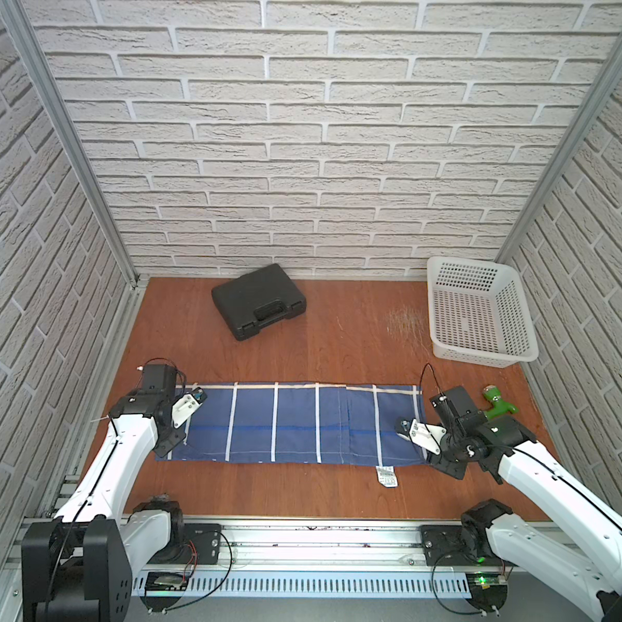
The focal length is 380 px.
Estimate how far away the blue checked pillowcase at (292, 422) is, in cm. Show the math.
Edge pixels: (292, 382), (292, 462)
True span ≈ 19.2 cm
Span in pixels = 462 - 382 = 80 px
Distance from the camera = focal length × true span / span in pixels = 380 × 19.2 / 80 = 91.2 cm
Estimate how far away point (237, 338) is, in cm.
106.8
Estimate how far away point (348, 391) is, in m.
0.93
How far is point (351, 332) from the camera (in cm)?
109.8
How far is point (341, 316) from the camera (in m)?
1.14
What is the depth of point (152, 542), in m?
0.58
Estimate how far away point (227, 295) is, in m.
1.13
